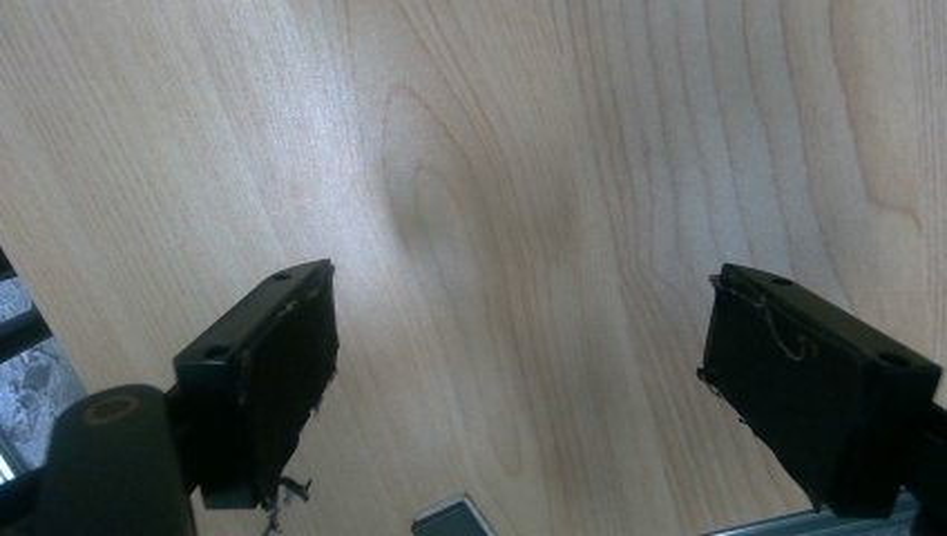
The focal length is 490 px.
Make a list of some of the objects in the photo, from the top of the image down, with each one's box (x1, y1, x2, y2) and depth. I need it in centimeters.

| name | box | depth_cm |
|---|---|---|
| dark rectangular metal object | [170, 261, 339, 509] | 7.9 |
| dark rectangular metal object | [699, 266, 940, 518] | 8.1 |

